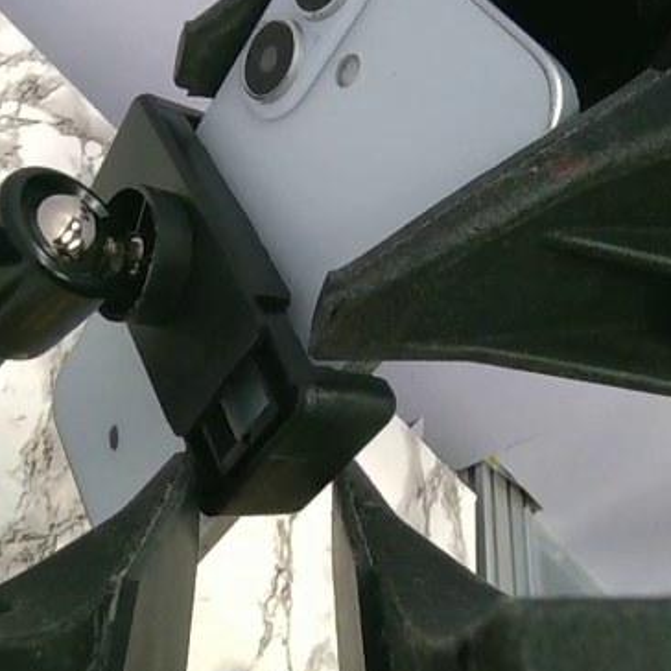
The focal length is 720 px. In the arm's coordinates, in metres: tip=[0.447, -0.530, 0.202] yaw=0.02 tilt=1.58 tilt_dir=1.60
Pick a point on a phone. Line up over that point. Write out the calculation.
Phone: at (389, 107)
Spot straight below the gripper: (267, 474)
Error right in the picture ~ -0.033 m (measured in the arm's xy plane; from this camera angle, the point appears right of the landing spot)
Error up in the picture ~ 0.028 m
Picture right, in the arm's axes = (cos(yaw), sin(yaw)) = (cos(0.02), sin(0.02)) = (1.000, 0.020)
Picture up, in the arm's axes = (-sin(yaw), cos(yaw)) = (-0.020, 1.000)
Move = error right * picture right + error up * picture up = -0.033 * (1.000, 0.020) + 0.028 * (-0.020, 1.000) = (-0.034, 0.027) m
Goal = tip + move = (0.447, -0.530) + (-0.034, 0.027) = (0.413, -0.503) m
Distance to move = sqrt((-0.034)**2 + 0.027**2) = 0.043 m
Lined up to begin with (within 0.02 m)? 0.043 >= 0.02, so no
